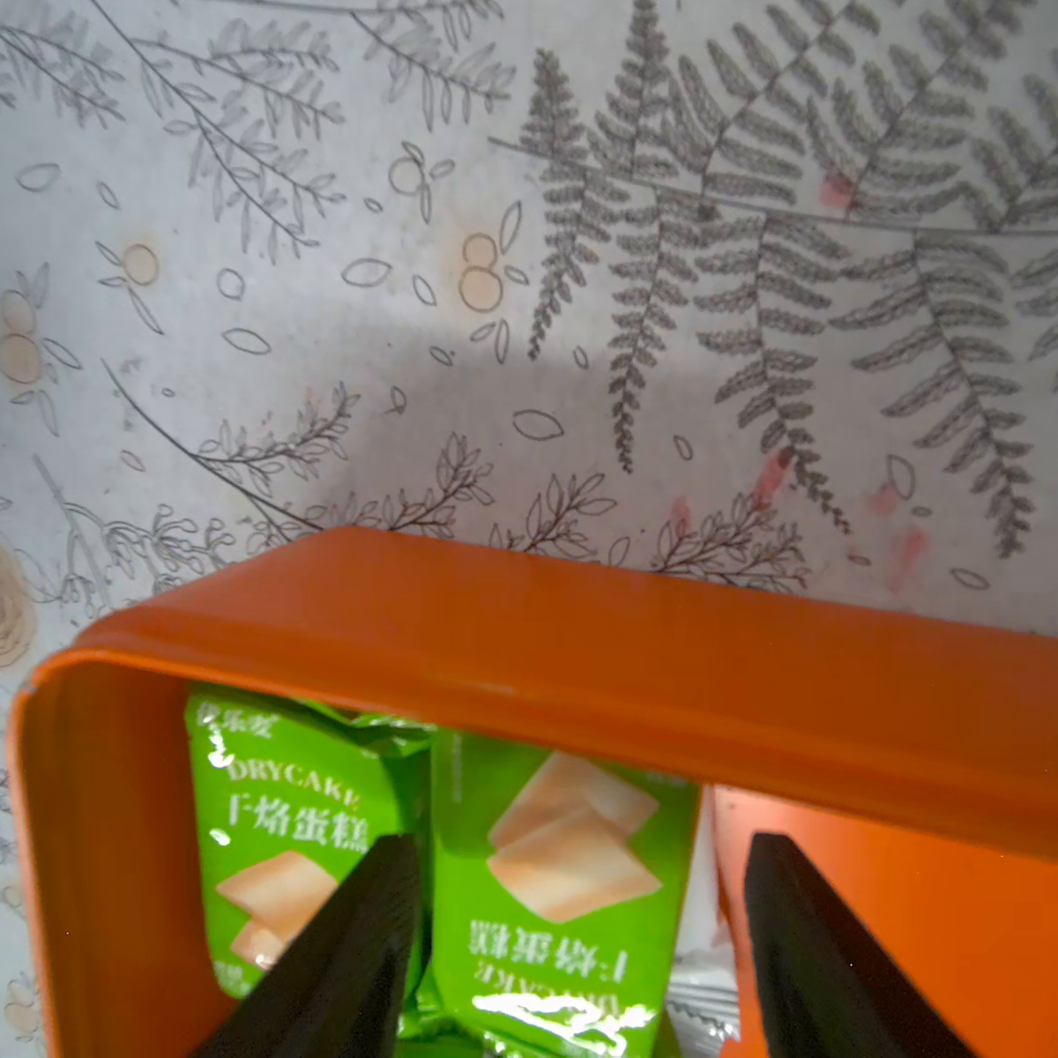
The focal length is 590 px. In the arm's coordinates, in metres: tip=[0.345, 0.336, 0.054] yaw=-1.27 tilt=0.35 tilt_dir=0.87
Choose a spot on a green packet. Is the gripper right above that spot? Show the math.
Green packet: pixel (567, 964)
Where the gripper would land: (589, 852)
Offset right in the image ≈ -0.004 m
Offset up in the image ≈ -0.023 m
Image right, in the arm's axes = (cos(yaw), sin(yaw)) = (cos(-1.27), sin(-1.27)) = (0.296, -0.955)
Image up, in the arm's axes = (-sin(yaw), cos(yaw)) = (0.955, 0.296)
Move = offset right · image right + offset up · image up = -0.004 · (0.296, -0.955) + (-0.023) · (0.955, 0.296) = (-0.023, -0.003) m
Goal = tip + move = (0.345, 0.336) + (-0.023, -0.003) = (0.322, 0.333) m
Distance to move = √((-0.023)² + (-0.003)²) = 0.023 m
Lined up (within 0.02 m)? 0.023 ≥ 0.02, so no
